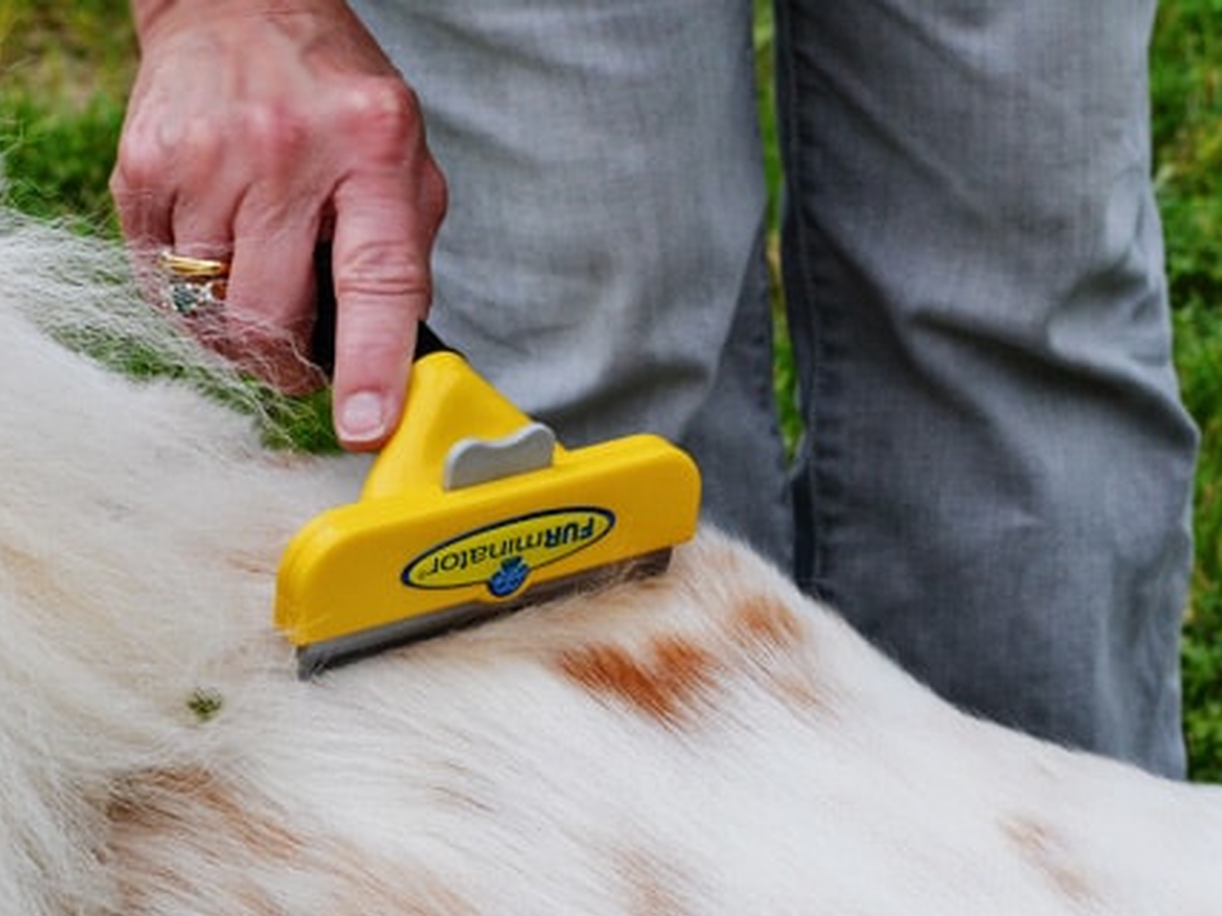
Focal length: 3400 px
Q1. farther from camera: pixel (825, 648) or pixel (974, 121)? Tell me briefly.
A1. Pixel (974, 121), by depth.

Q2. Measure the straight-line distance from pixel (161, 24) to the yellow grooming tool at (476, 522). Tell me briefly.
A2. About 7.4 inches apart.

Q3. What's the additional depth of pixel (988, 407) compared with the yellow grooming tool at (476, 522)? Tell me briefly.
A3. 10.0 inches, approximately.

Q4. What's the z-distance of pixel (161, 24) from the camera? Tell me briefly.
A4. Depth: 37.2 inches.

